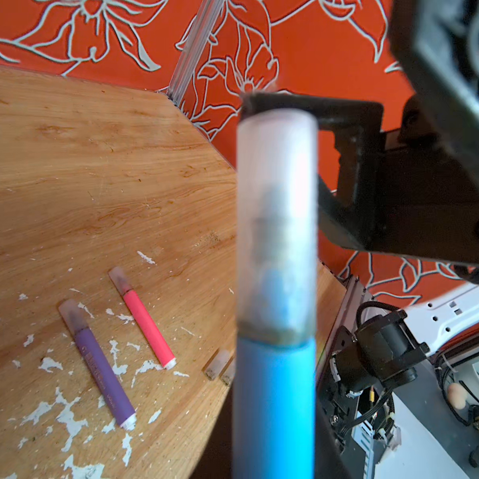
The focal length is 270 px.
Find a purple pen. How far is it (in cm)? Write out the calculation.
Position in the image: (115, 398)
Edges: (64, 301), (132, 429)
Size in the image = √((132 - 64)² + (429 - 301)²) = 145 px
Real size ≈ 13.8 cm
Distance = focal length · real size / size in the image = 270 · 13.8 / 145 = 25.7 cm
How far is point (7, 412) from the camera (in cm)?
21.6
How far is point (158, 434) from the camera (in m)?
0.26
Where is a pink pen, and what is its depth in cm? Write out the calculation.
Position in the image: (153, 335)
Edges: (114, 268), (172, 367)
Size in the image = √((172 - 114)² + (367 - 268)²) = 115 px
Real size ≈ 13.4 cm
Distance = focal length · real size / size in the image = 270 · 13.4 / 115 = 31.5 cm
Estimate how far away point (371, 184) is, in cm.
12.7
